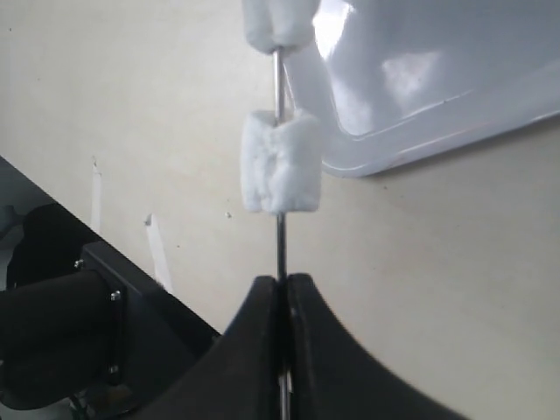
Let me know whether the point at x=87, y=358 is farther from the camera than 0.75 m.
Answer: No
Let me know whether the point at x=508, y=31 is farther from the camera than 0.24 m.
Answer: No
Let me know whether the point at x=76, y=327 is farther from the camera than 0.5 m.
Answer: No
